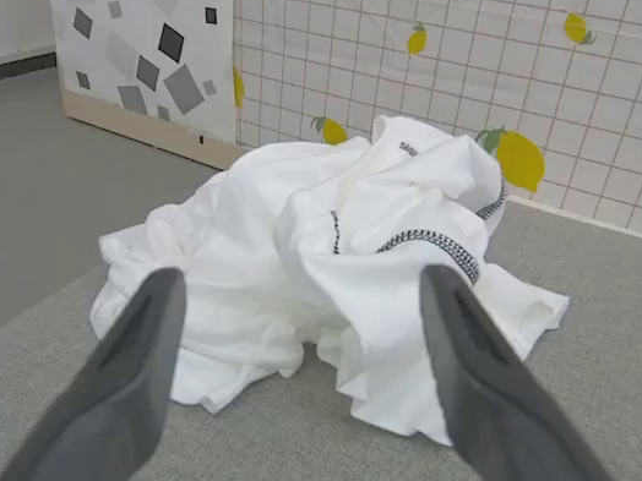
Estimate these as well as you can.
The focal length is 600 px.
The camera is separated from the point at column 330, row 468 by 25.8 cm.
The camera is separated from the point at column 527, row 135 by 96.5 cm.
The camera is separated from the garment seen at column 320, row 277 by 24.2 cm.
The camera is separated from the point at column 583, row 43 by 87.0 cm.
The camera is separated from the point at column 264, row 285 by 29.5 cm.
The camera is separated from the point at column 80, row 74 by 140.9 cm.
